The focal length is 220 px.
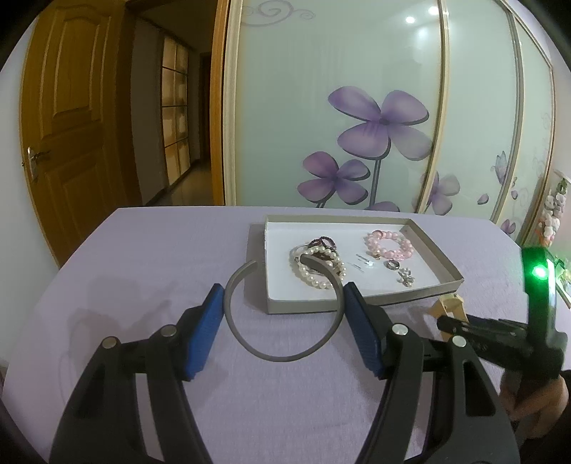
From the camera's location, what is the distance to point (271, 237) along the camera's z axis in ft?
1.177

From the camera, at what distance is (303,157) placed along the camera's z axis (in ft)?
2.401

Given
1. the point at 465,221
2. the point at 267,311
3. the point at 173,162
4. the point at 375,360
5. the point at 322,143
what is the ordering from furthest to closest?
the point at 173,162, the point at 322,143, the point at 465,221, the point at 267,311, the point at 375,360

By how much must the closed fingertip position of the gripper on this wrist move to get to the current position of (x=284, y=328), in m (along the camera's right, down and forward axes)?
(0.001, 0.067, 0.089)

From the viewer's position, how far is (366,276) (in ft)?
0.960

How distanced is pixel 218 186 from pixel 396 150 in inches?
26.81

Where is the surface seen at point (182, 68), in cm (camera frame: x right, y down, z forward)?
(-144.1, -232.9, 219.9)

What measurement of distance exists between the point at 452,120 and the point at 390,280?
890mm

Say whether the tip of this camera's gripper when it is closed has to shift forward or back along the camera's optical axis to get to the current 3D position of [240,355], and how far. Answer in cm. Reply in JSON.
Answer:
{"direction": "forward", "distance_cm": 5.7}

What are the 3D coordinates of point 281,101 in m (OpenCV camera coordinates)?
(-0.012, -0.426, 0.620)

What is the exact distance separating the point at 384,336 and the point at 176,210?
46.2cm

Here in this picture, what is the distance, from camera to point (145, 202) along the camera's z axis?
1.853 meters

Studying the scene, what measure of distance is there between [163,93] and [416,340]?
9.252 feet

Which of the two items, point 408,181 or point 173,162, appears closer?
point 408,181

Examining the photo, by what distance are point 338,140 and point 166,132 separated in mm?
2342

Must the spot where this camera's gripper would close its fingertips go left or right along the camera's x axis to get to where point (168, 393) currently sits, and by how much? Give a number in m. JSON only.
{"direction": "left", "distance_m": 0.032}

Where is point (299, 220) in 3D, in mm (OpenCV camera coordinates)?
(27, -22, 384)

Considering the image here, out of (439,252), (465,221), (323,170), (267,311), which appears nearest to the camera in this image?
(267,311)

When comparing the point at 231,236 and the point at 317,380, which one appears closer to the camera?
the point at 317,380

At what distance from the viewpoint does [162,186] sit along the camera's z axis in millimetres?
2245

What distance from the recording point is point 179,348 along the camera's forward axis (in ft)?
0.207

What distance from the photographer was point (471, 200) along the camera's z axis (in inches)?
35.45

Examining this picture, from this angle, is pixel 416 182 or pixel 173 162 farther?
pixel 173 162

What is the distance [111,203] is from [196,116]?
244.5 cm

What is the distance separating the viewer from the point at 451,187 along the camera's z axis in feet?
2.788

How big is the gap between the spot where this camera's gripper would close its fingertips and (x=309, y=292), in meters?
0.143

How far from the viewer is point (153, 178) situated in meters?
1.986
